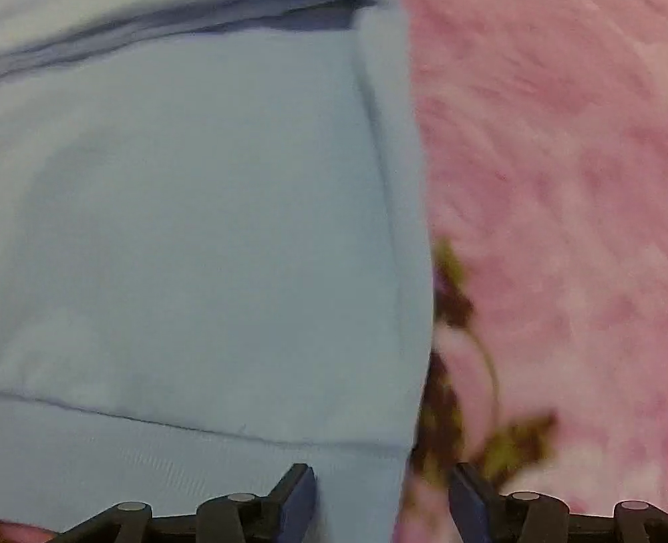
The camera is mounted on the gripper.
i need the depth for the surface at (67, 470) 0.173 m
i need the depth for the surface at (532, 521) 0.076 m
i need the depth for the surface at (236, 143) 0.228 m
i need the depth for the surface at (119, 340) 0.193 m
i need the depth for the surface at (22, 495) 0.171 m
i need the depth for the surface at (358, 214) 0.208 m
